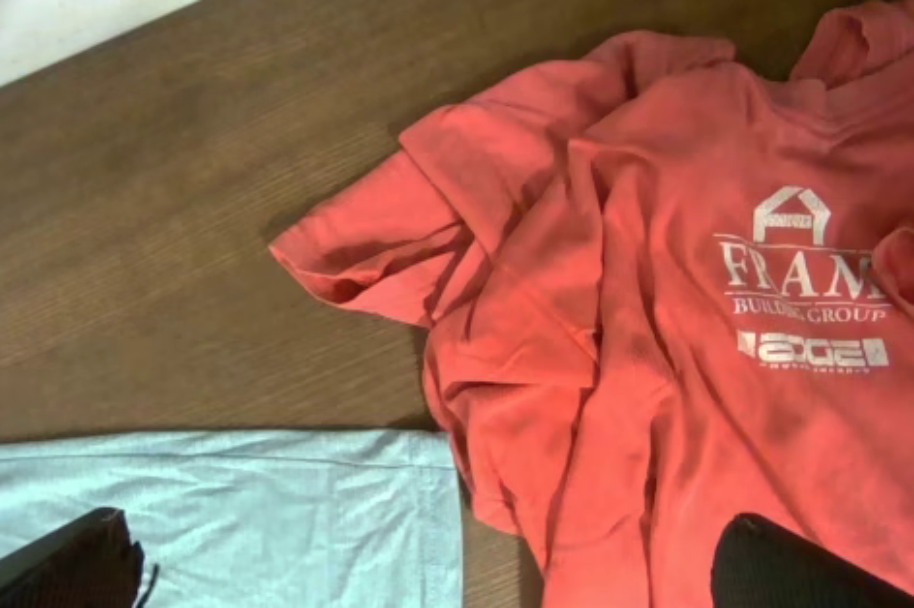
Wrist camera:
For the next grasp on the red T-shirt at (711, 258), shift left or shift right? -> right
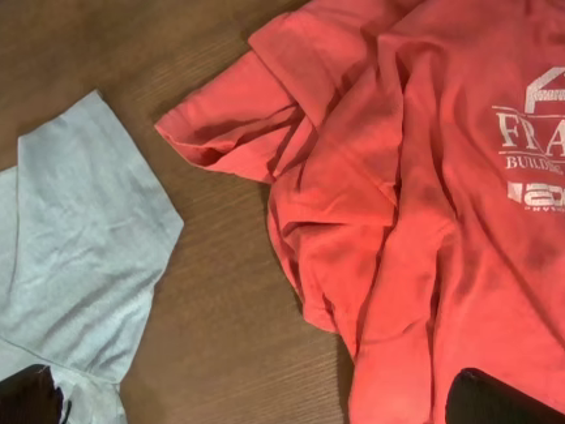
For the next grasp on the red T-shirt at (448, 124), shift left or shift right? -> right
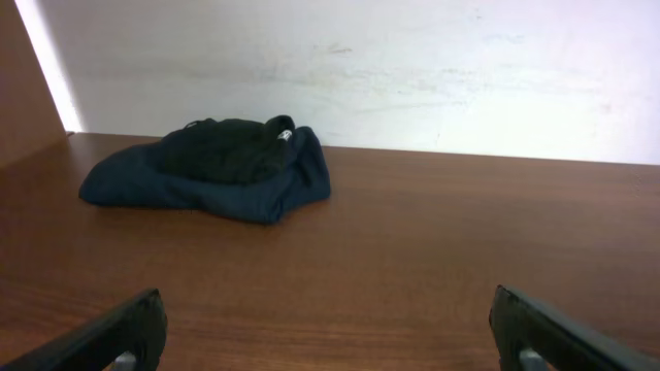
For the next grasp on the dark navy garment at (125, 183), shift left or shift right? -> left
